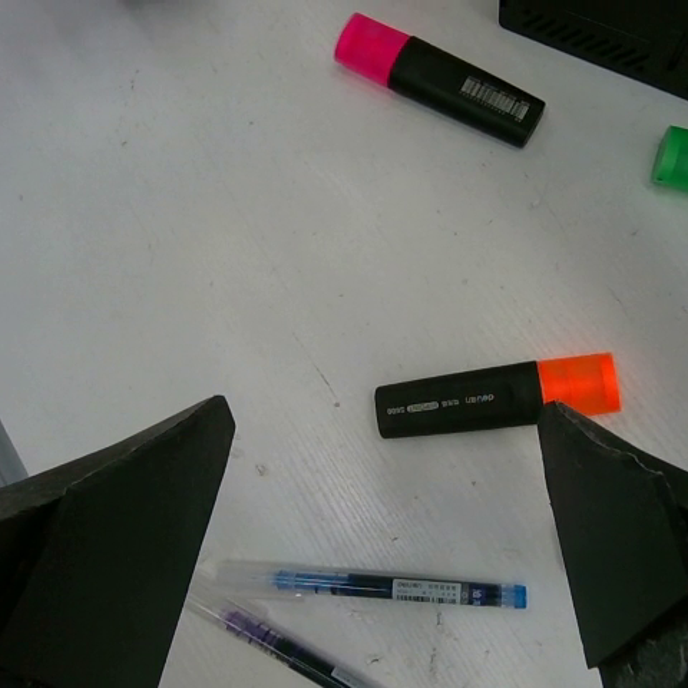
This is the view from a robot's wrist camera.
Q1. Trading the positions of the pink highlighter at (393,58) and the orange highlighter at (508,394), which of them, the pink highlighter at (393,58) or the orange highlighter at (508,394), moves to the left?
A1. the orange highlighter

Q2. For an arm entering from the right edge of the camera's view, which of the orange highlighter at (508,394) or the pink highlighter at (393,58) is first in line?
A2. the orange highlighter

